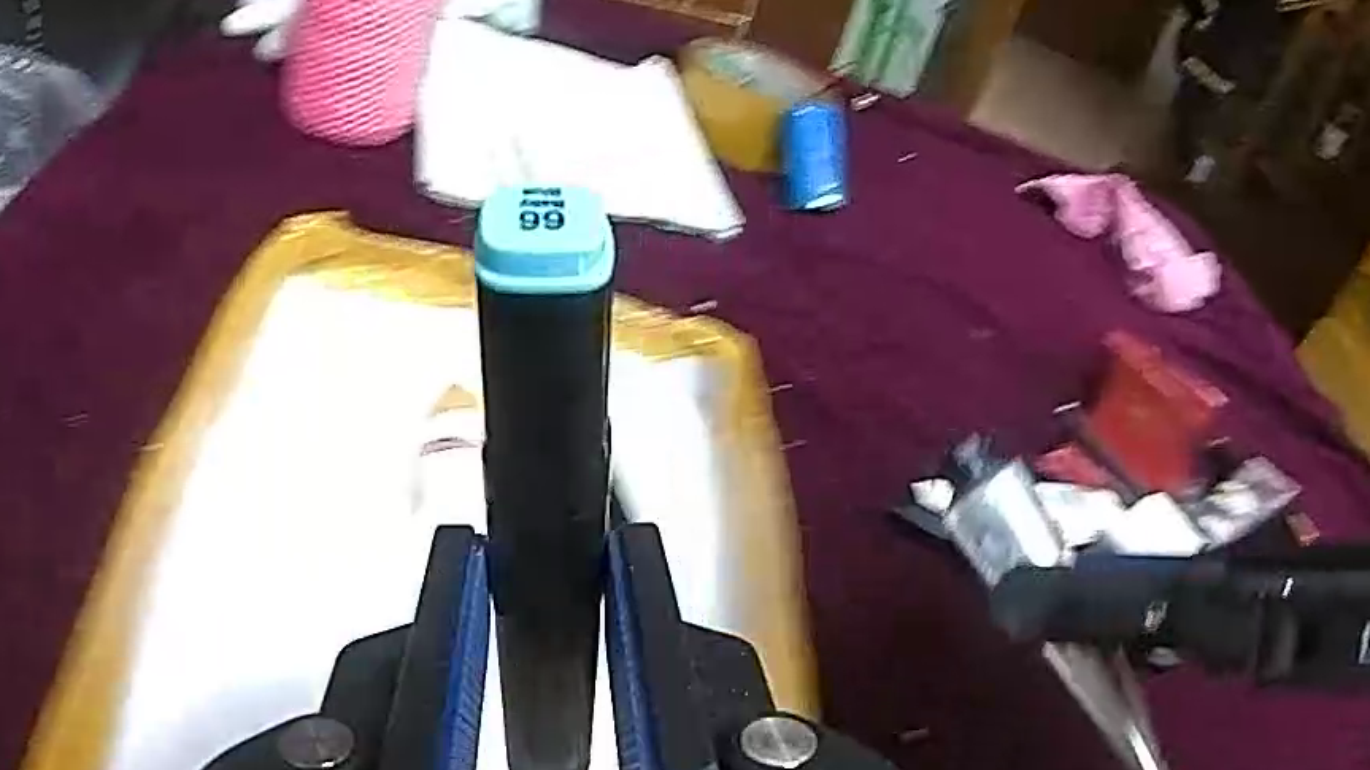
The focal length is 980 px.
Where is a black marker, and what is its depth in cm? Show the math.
Pixel: (545, 434)
Opposite edges: (486, 511), (607, 511)
Apparent size = 607 − 486 = 121 px
True size ≈ 1.3 cm
Distance = focal length × true size / apparent size = 980 × 1.3 / 121 = 10.5 cm
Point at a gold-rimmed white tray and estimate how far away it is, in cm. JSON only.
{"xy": [753, 402], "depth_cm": 35.2}
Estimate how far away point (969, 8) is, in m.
1.409
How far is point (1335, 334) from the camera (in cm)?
190.3
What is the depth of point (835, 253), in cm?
55.8
